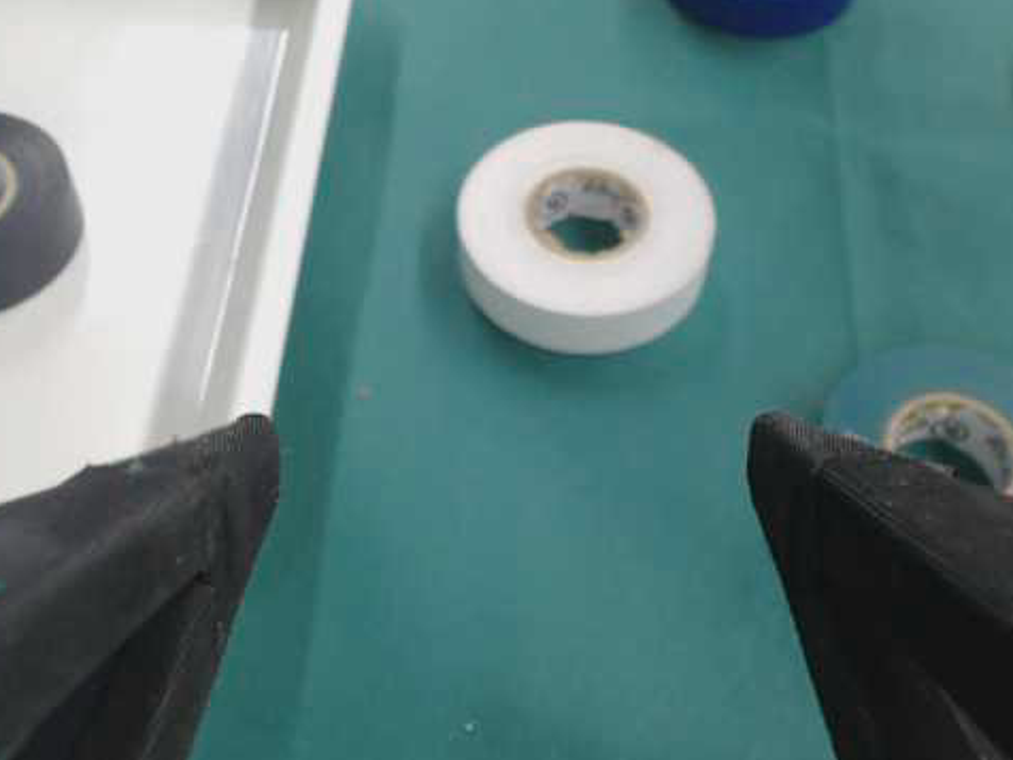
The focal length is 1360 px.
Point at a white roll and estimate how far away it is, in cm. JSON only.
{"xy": [605, 294], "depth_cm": 38.4}
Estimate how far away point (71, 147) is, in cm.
43.5
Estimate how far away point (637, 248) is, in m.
0.393
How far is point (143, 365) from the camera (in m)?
0.387
